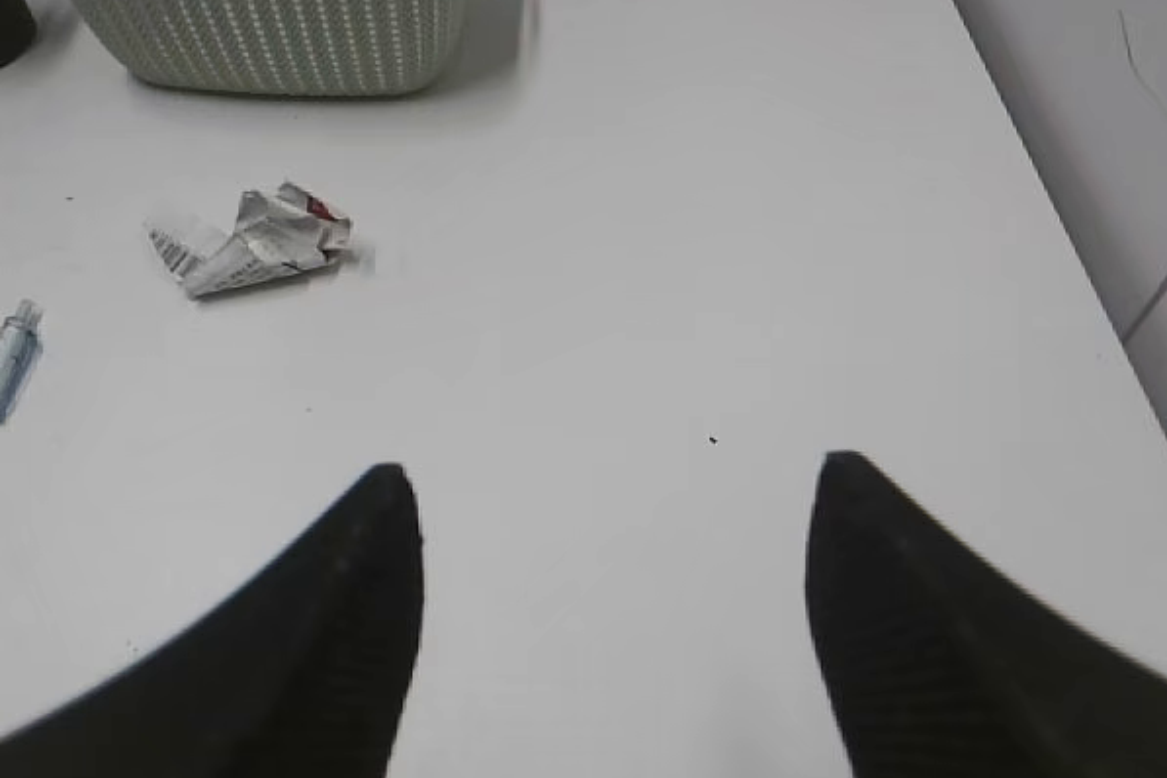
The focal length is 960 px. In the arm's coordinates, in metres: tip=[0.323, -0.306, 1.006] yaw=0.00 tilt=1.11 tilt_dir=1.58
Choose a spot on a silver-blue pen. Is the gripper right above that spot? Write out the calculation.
Silver-blue pen: pixel (20, 341)
Spot straight below the gripper: below the image
Offset right in the image ≈ -0.246 m
Offset up in the image ≈ 0.198 m
Image right, in the arm's axes = (cos(yaw), sin(yaw)) = (cos(0.00), sin(0.00)) = (1.000, 0.000)
Image up, in the arm's axes = (-sin(yaw), cos(yaw)) = (0.000, 1.000)
Move = offset right · image right + offset up · image up = -0.246 · (1.000, 0.000) + 0.198 · (0.000, 1.000) = (-0.246, 0.198) m
Target = tip + move = (0.323, -0.306) + (-0.246, 0.198) = (0.077, -0.108) m
Distance to move = √((-0.246)² + 0.198²) = 0.316 m
Lined up (within 0.02 m)? 0.316 ≥ 0.02, so no
